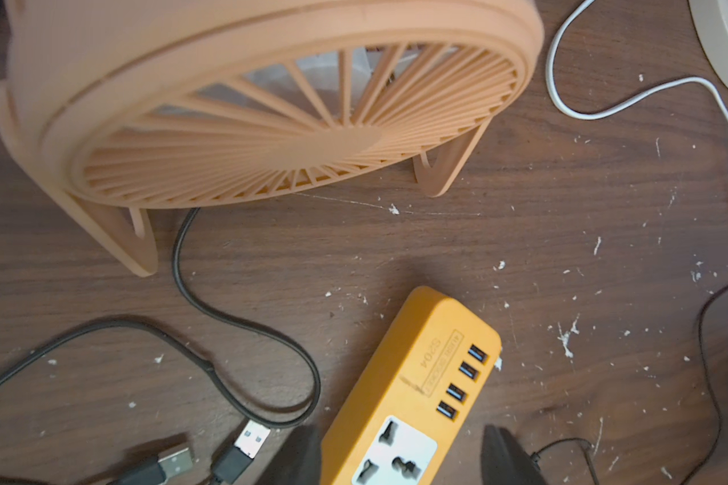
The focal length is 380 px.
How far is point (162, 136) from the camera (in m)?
0.082
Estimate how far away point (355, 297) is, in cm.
21.7
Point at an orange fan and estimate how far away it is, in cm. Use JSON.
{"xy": [263, 21], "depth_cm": 6.0}
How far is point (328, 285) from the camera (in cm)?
21.1
